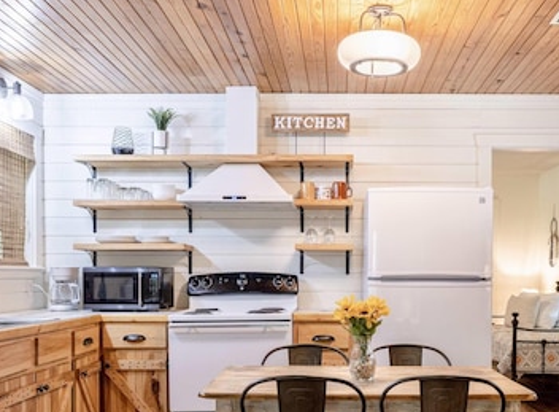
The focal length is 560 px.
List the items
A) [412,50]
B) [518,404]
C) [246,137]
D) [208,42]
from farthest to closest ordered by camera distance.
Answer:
[246,137], [208,42], [412,50], [518,404]

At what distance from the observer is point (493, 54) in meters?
3.37

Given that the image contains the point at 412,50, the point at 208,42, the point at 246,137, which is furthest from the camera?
the point at 246,137

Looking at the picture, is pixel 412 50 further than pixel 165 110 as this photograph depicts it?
No

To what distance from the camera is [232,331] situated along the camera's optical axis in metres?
3.59

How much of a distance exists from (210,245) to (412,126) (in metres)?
1.77

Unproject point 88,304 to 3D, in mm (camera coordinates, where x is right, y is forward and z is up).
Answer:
(-1322, 4021, -699)

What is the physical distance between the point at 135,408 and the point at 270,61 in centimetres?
241

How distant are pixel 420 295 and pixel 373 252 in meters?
0.40

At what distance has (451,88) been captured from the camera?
13.2 ft

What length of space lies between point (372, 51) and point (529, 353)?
3377 mm

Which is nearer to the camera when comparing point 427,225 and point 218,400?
point 218,400

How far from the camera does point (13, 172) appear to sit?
422 centimetres

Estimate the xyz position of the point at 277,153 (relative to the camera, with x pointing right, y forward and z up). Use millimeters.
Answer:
(-5, 4275, 386)

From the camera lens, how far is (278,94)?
432 centimetres

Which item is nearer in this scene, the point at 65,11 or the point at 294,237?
the point at 65,11

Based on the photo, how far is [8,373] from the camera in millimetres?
2791

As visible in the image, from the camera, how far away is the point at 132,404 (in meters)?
3.68

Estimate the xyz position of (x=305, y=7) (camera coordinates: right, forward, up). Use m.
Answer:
(0.14, 2.89, 0.98)

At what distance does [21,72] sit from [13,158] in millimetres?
603

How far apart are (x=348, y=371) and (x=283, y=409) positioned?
627 millimetres

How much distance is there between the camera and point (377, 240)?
3527 millimetres

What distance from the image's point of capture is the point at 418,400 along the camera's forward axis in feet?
6.73
